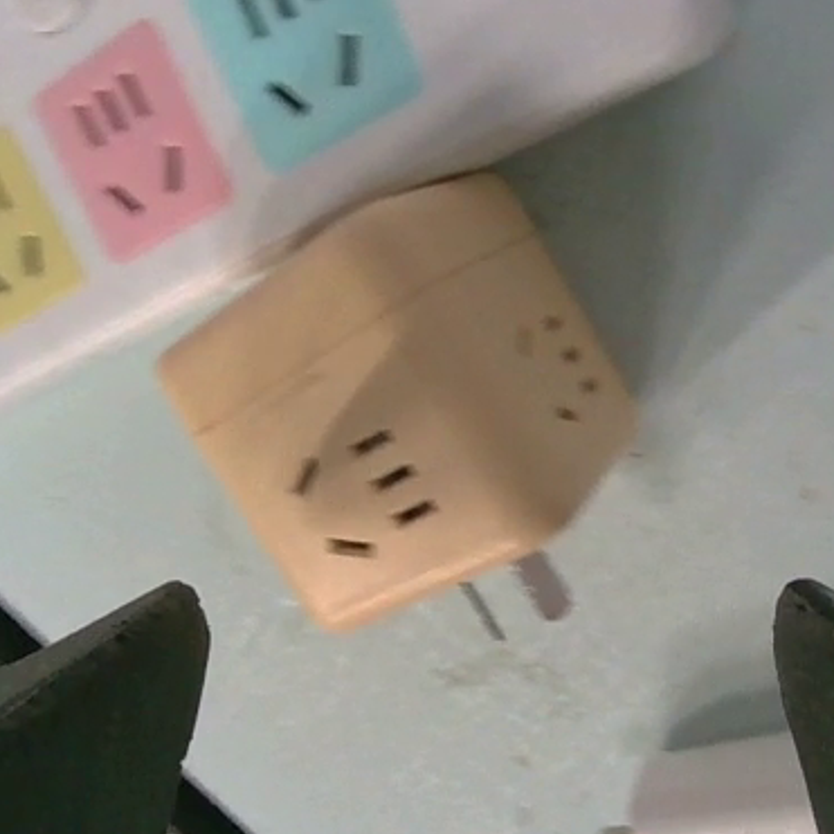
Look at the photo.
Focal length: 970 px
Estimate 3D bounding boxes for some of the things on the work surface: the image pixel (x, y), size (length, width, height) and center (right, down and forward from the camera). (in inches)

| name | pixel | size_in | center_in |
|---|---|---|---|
| beige outlet adapter | [412, 403] | [2.2, 2.1, 2.2] | [0.1, -0.2, 6.9] |

